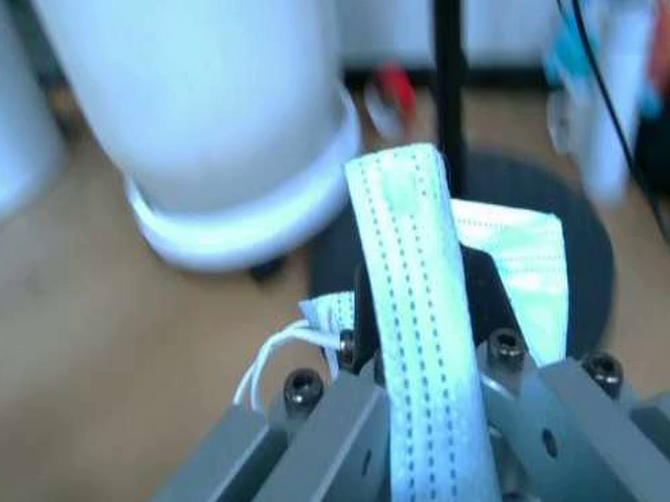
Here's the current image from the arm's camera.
is the camera less than 6 inches away from the folded pale-green face mask at (429, 347)
Yep
How far is pixel (326, 213) from me, looking through this camera? Tell me briefly.
That's 27.1 inches.
Looking at this photo, is pixel (460, 56) farther from the camera than pixel (347, 134)?
Nope
Who is nearer to the camera, pixel (322, 158) or pixel (509, 34)? Tell me briefly.
Pixel (322, 158).
depth from camera for pixel (310, 103)
Tell me briefly.
Its depth is about 24.5 inches.
distance camera pixel (77, 399)
Tell me briefly.
Depth: 25.4 inches.
